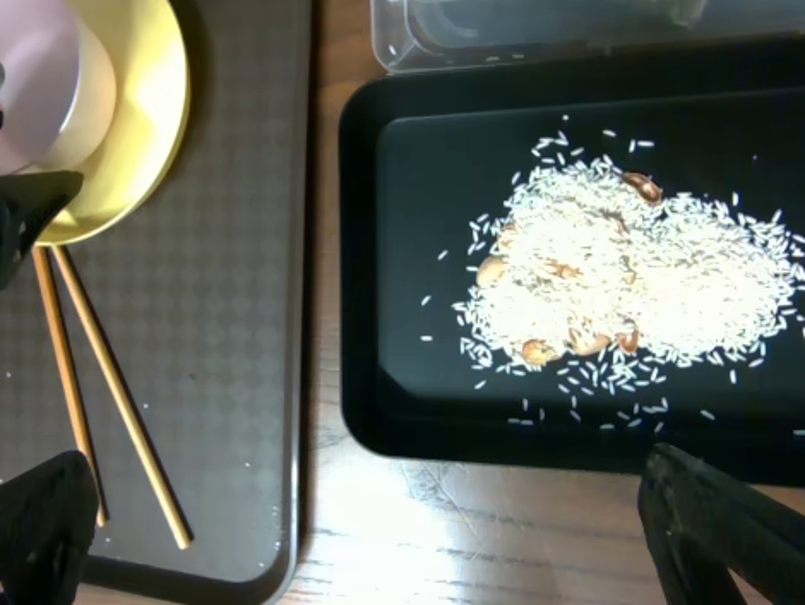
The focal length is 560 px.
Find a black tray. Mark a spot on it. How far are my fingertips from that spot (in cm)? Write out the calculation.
Where the fingertips would meet: pixel (355, 498), depth ≈ 9.5 cm
Black tray: pixel (775, 117), depth ≈ 25.8 cm
Forward = object depth - fingertip depth = 25.8 - 9.5 = 16.3 cm
Right of the fingertips ≈ 19.7 cm
Down from the fingertips ≈ -11.8 cm
Total distance = √(forward² + right² + down²) = √(16.3² + 19.7² + (-11.8)²) = 28.2 cm
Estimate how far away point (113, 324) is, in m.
0.358
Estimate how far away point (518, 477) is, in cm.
29.9
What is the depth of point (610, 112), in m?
0.277
